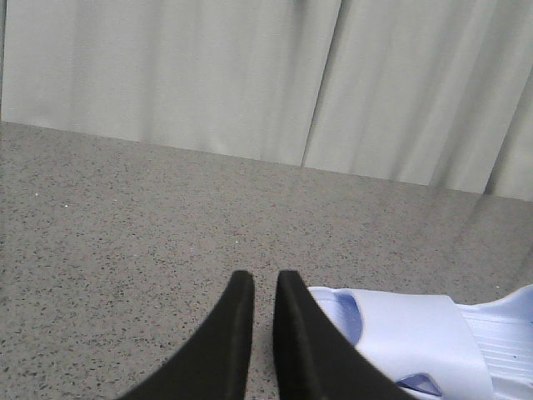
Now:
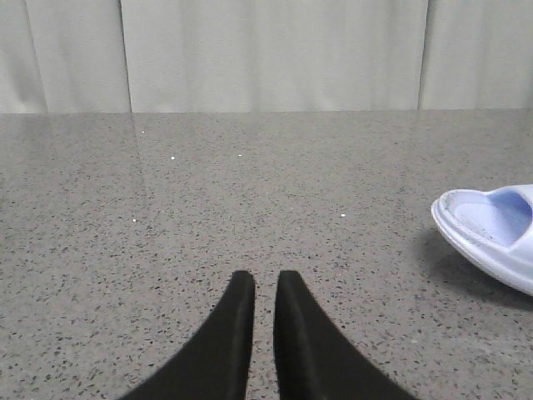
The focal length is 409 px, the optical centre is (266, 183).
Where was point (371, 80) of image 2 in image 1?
[263, 131]
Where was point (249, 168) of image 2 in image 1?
[124, 217]
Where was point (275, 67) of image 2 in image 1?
[172, 101]
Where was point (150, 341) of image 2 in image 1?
out of view
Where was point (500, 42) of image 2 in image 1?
[376, 120]
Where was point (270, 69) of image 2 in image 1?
[167, 102]
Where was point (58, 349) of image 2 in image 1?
out of view
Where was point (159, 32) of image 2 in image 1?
[48, 41]
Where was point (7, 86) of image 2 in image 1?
out of view
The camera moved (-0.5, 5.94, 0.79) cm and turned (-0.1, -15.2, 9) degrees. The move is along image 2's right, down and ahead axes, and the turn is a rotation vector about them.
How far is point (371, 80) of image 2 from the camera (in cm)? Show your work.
Match in image 1: (263, 131)
Lens distortion: small
Corrected for the turn = (263, 131) rotated by (0.1, 15.2, -9) degrees = (365, 121)
Disparity in y = 121 - 80 = 41 px
Pixels from centre = 121 - 183 = -62 px
Depth = (focal length · move down - pixels from centre · move ahead) / disparity = (409 · 5.94 - (-62) · 0.79) / 41 = (2429.46 - (-48.98)) / 41 = 2478.44 / 41 = 60.4 cm
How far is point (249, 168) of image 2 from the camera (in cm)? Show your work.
Match in image 1: (124, 217)
Lens distortion: small
Corrected for the turn = (124, 217) rotated by (0.1, 15.2, -9) degrees = (244, 227)
Disparity in y = 227 - 168 = 59 px
Pixels from centre = 227 - 183 = 44 px
Depth = (focal length · move down - pixels from centre · move ahead) / disparity = (409 · 5.94 - 44 · 0.79) / 59 = (2429.46 - 34.76) / 59 = 2394.7 / 59 = 40.6 cm
